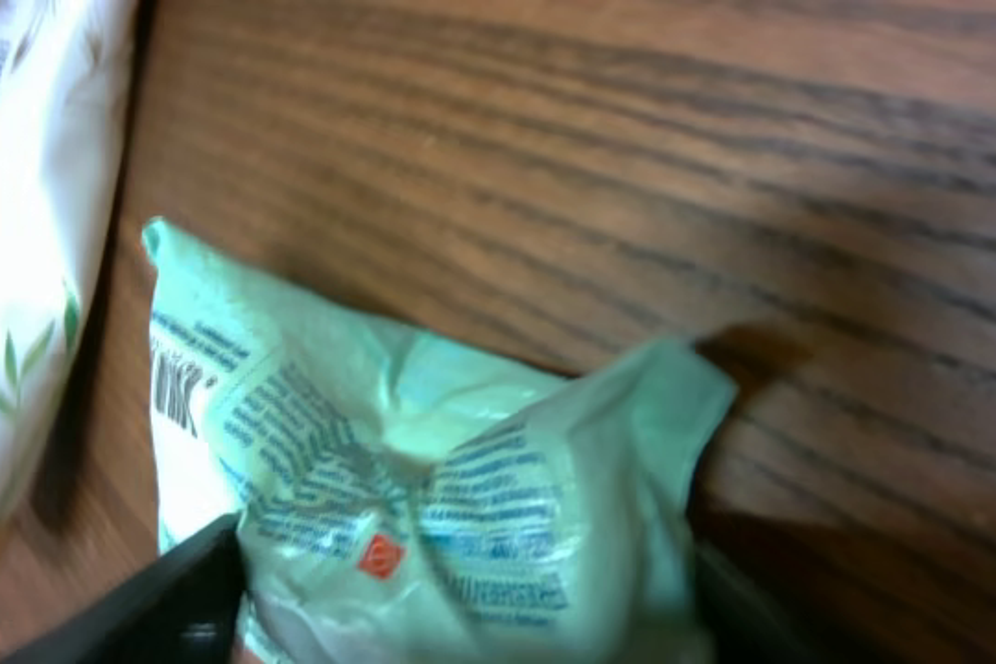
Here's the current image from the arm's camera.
[request] Which horizontal and vertical shift centers the end effector on the bag at (456, 486)? Report lengths in inches. Return JSON. Use signs: + is right and up.
[reply] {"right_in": 0.0, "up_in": 0.7}
[request] Give me the range from the camera to the bag at (456, 486). Report lengths in inches. Return JSON.
[reply] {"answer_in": 3.2}
